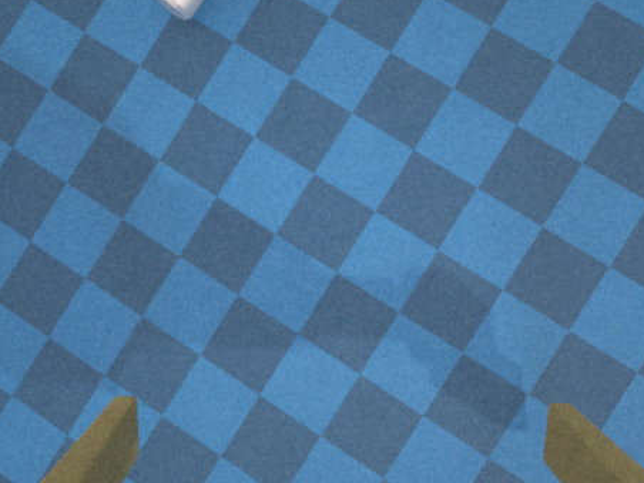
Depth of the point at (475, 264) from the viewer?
approximately 12.7 centimetres
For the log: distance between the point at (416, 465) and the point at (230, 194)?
approximately 8.4 centimetres
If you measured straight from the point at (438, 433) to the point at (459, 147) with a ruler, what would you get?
approximately 7.3 centimetres
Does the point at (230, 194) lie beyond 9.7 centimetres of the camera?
yes
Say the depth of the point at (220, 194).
approximately 13.1 centimetres
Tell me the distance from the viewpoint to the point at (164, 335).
approximately 13.1 centimetres
